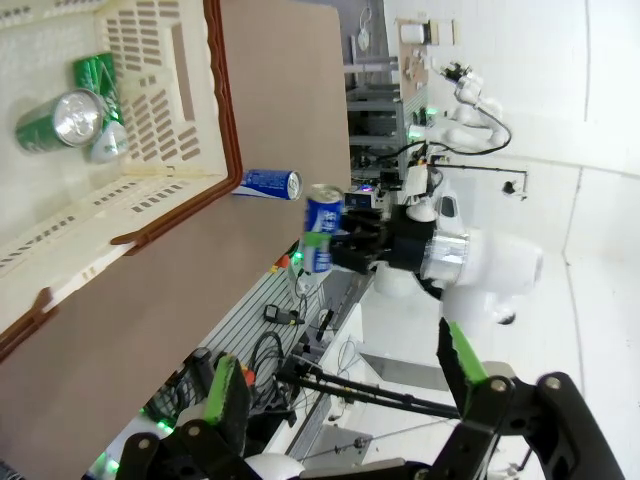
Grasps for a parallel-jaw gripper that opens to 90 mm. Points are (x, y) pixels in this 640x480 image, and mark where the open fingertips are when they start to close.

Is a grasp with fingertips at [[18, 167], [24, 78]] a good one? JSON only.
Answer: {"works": false, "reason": "misses"}

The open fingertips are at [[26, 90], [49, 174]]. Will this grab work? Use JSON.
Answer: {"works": false, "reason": "slips"}

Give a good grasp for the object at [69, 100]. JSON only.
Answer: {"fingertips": [[64, 81], [75, 157]]}

